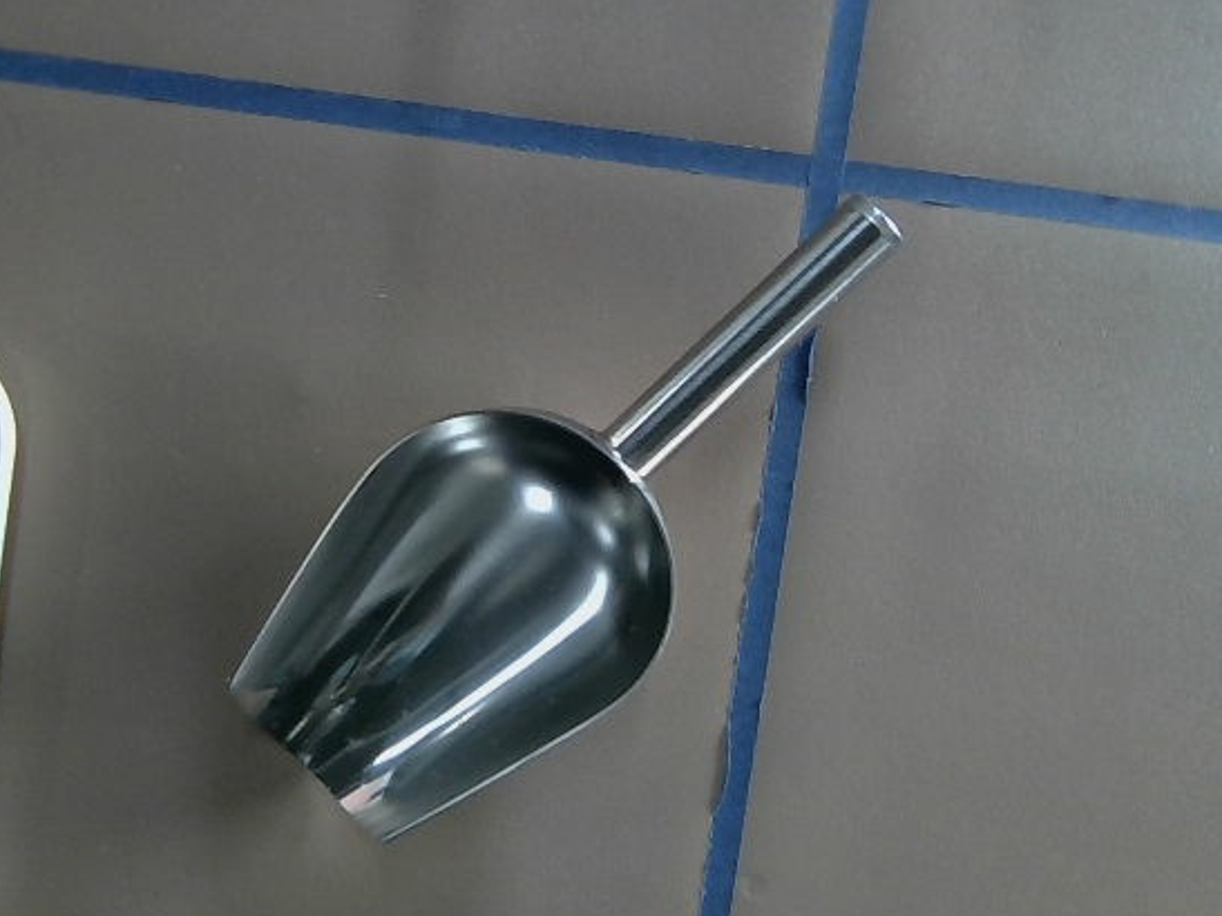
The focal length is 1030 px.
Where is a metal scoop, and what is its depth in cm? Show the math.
Location: (479, 599)
Endpoints: (311, 767), (872, 206)
Apparent size = sqrt((872 - 311)^2 + (767 - 206)^2) = 793 px
Physical size: about 23.4 cm
Distance = focal length * physical size / apparent size = 1030 * 23.4 / 793 = 30.4 cm
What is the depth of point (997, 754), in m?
0.333
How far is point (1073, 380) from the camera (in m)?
0.326
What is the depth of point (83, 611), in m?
0.336
